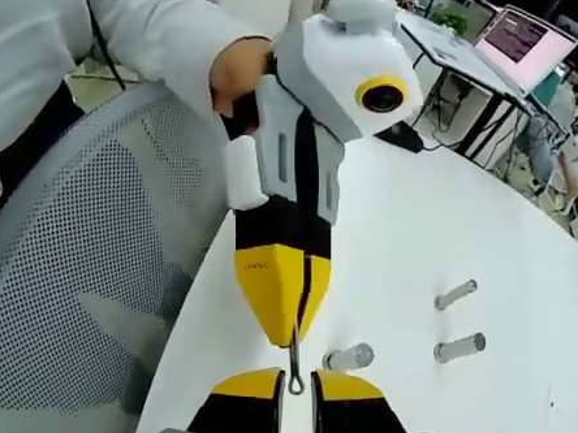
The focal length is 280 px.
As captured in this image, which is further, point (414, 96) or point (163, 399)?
point (163, 399)

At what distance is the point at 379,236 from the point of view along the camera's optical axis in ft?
1.089

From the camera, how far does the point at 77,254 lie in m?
0.177

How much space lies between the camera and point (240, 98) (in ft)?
0.466

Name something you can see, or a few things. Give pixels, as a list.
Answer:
- cotter pin [296, 360]

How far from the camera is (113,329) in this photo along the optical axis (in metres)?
0.207

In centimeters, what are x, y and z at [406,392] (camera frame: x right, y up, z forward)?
(12.4, -17.6, 22.3)

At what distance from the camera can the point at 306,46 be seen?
11.6 cm

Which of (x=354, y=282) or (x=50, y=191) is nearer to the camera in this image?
(x=50, y=191)

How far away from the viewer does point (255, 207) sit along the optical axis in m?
0.118

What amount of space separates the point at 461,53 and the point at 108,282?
836 millimetres

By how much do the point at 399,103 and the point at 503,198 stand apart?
1.695 ft

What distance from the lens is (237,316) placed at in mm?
245

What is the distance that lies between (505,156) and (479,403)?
227.8cm

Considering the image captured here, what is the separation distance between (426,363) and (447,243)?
0.178 m

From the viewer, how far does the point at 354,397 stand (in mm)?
76

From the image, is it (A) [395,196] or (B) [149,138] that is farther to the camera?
(A) [395,196]

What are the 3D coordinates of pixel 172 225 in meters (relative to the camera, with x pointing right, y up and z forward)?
(-0.121, -0.007, 0.270)
